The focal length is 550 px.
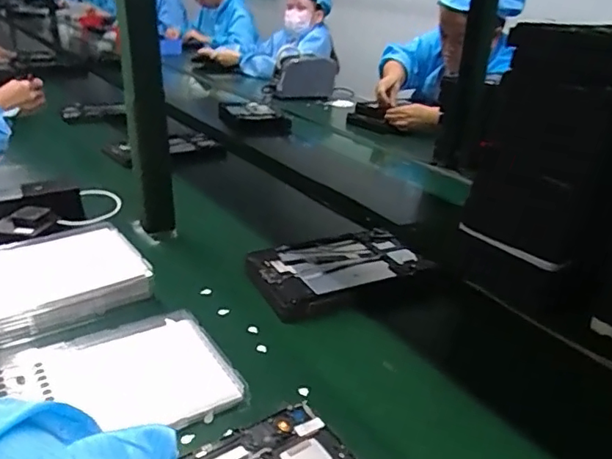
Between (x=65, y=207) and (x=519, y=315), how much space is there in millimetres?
691

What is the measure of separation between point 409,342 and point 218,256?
0.300 meters

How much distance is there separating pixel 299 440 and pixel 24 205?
634 millimetres

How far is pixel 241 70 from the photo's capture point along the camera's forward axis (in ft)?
7.849

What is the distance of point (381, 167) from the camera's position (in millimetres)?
1514

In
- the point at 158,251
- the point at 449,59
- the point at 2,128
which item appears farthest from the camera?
the point at 449,59

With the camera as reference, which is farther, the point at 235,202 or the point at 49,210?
the point at 235,202

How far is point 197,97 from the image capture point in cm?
239.1

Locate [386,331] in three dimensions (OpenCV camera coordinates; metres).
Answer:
(0.102, 0.130, 0.683)

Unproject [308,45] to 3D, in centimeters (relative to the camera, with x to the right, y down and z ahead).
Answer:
(1.4, -79.1, 245.7)

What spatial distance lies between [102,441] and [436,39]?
1.542 meters

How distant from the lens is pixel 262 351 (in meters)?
0.617

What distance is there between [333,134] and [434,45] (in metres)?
0.390

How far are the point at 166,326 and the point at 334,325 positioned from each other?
203 millimetres

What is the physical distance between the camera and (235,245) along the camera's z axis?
2.691ft

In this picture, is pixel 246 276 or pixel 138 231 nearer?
pixel 246 276

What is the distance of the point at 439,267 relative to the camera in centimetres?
77.1

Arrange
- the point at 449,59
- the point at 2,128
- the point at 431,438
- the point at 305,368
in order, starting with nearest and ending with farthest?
1. the point at 431,438
2. the point at 305,368
3. the point at 2,128
4. the point at 449,59

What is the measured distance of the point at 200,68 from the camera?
99.41 inches

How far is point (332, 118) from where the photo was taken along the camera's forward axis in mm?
1906

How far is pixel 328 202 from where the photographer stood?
3.477 ft

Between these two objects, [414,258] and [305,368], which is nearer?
[305,368]

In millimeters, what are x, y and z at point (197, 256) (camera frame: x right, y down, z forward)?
(-160, 41, 818)
